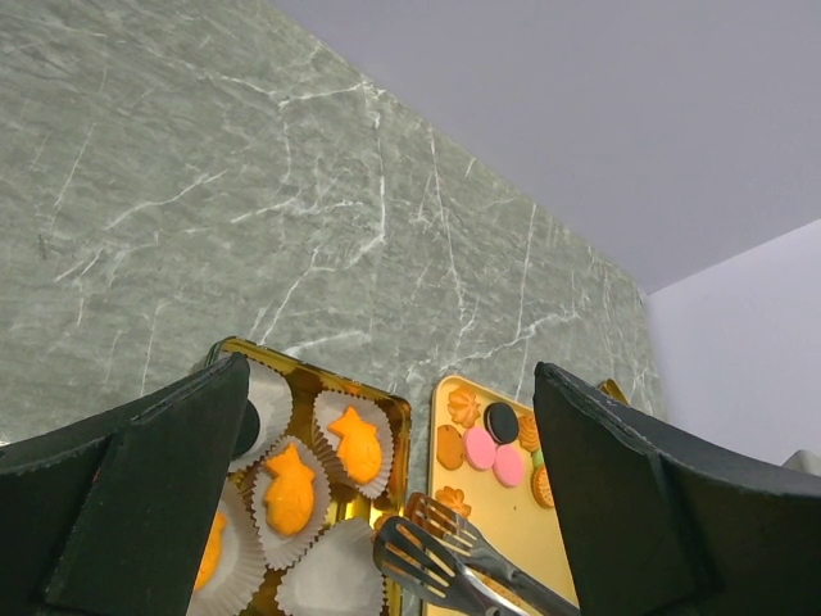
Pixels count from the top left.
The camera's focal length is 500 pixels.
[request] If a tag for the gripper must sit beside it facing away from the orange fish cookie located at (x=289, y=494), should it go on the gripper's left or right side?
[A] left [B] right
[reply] [B] right
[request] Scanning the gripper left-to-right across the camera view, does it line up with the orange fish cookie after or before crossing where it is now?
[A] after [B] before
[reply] [B] before
